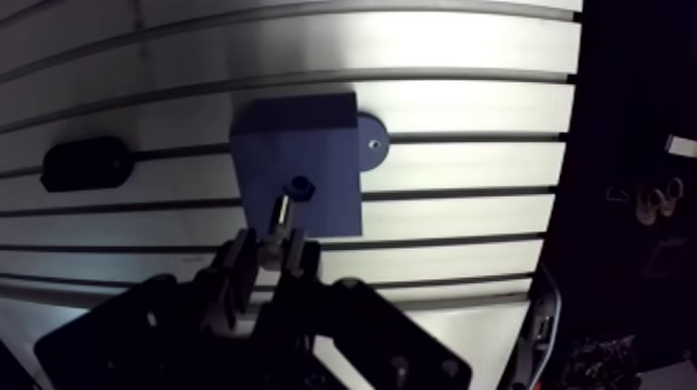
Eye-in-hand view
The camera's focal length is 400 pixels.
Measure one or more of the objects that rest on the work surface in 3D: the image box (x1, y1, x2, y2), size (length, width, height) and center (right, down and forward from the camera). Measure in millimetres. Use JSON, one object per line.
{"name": "black plastic part", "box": [40, 137, 135, 192], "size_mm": [99, 40, 25], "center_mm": [-231, -28, 292]}

